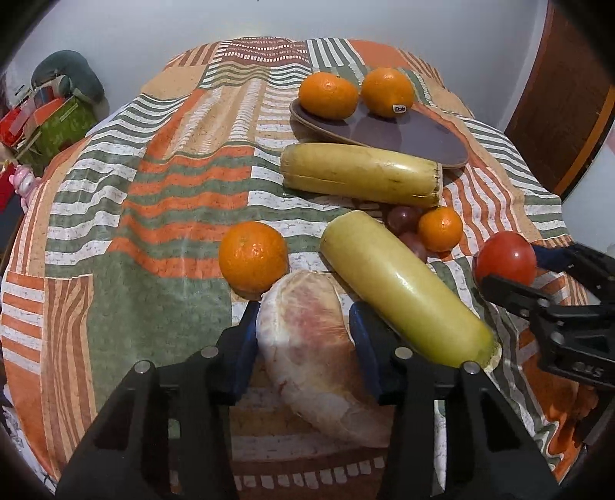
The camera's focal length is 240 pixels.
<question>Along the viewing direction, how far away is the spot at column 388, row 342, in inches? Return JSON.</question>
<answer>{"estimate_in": 3.2}</answer>
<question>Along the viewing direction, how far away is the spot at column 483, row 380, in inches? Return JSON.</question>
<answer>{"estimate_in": 2.1}</answer>
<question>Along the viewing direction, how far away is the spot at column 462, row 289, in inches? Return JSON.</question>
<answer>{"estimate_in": 5.1}</answer>
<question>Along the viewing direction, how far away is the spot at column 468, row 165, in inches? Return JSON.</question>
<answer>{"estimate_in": 8.0}</answer>
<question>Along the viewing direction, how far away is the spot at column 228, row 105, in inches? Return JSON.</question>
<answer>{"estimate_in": 9.3}</answer>
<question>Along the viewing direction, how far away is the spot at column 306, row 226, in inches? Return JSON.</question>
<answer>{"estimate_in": 5.9}</answer>
